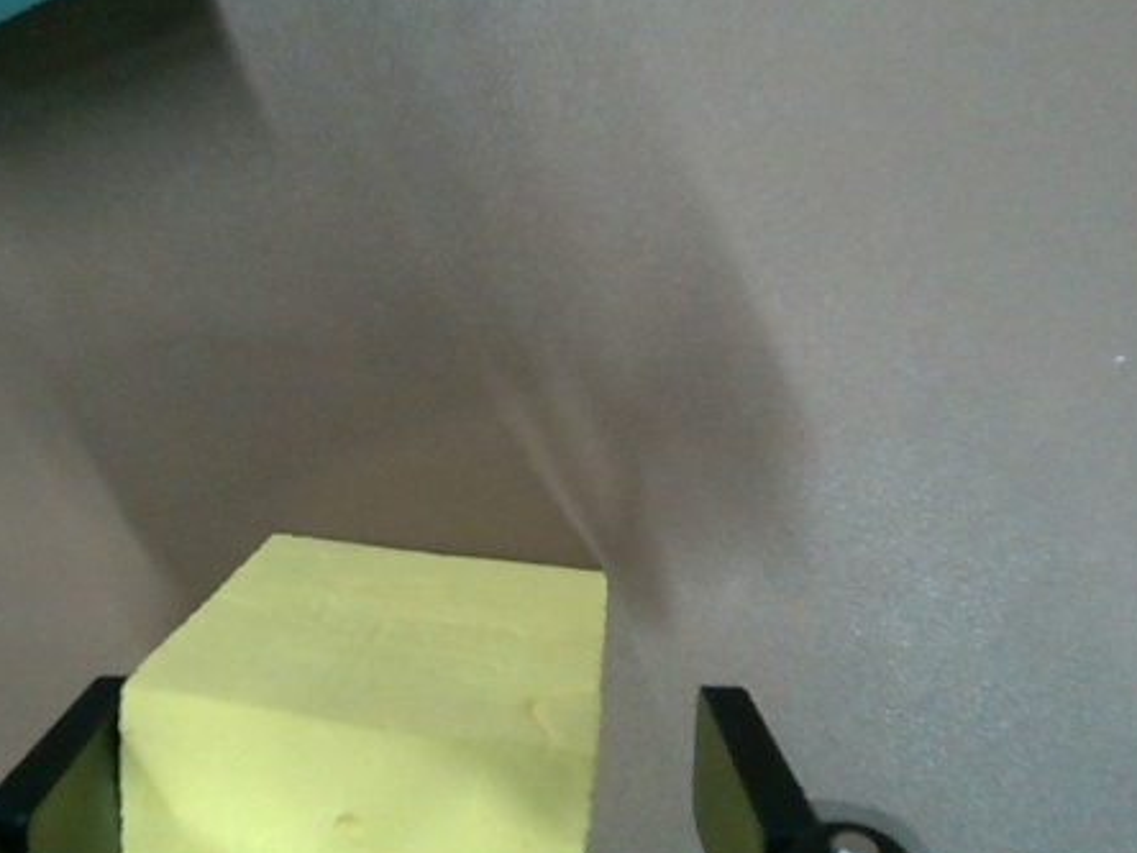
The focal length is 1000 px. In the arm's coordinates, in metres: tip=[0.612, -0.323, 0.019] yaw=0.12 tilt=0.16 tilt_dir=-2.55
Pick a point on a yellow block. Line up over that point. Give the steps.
Yellow block: pixel (359, 741)
Spot straight below the gripper: (422, 742)
Gap right in the image ≈ 0.001 m
Gap up in the image ≈ 0.021 m
Image right, in the arm's axes = (cos(yaw), sin(yaw)) = (cos(0.12), sin(0.12)) = (0.993, 0.120)
Image up, in the arm's axes = (-sin(yaw), cos(yaw)) = (-0.120, 0.993)
Move = gap right × image right + gap up × image up = 0.001 × (0.993, 0.120) + 0.021 × (-0.120, 0.993) = (-0.002, 0.021) m
Target = tip + move = (0.612, -0.323) + (-0.002, 0.021) = (0.610, -0.302) m
Length of the move = √((-0.002)² + 0.021²) = 0.021 m
Lined up already (within 0.02 m)? 0.021 ≥ 0.02, so no
